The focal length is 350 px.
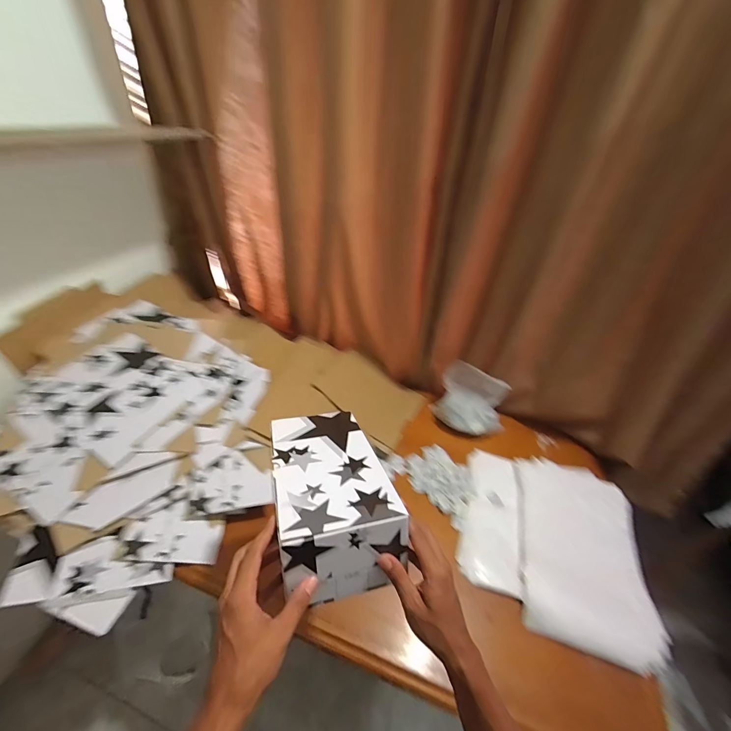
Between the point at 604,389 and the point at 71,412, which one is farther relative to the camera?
the point at 604,389

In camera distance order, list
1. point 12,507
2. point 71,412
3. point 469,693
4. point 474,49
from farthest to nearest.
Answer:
1. point 71,412
2. point 12,507
3. point 474,49
4. point 469,693

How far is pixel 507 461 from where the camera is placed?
39.42 inches

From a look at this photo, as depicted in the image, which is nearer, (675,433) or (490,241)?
(490,241)

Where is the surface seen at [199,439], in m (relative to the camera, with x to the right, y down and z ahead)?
(-0.419, 0.187, 0.876)

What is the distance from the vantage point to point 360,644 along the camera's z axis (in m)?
0.688

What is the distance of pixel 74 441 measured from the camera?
82.2cm

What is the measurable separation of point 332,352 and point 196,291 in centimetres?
64.4

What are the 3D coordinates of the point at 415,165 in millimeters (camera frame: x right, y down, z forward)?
(117, -463, 804)

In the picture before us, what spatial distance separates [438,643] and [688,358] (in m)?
0.895

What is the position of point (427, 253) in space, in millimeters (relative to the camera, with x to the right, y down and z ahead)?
(167, -303, 938)

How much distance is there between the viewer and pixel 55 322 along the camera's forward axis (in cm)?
99.8

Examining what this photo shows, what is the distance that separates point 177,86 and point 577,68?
0.923m

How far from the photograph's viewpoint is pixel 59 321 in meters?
1.005

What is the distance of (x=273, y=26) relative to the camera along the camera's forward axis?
751mm

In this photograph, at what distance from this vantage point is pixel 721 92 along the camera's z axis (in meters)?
0.673

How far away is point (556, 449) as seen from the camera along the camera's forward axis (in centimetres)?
107.4

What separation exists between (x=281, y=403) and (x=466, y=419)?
571mm

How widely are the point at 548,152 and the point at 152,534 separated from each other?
3.871 ft

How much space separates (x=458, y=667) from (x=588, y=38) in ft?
3.207

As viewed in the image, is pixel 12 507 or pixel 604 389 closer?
pixel 12 507

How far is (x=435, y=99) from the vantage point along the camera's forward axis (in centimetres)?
71.2

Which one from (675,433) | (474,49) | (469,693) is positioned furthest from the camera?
(675,433)
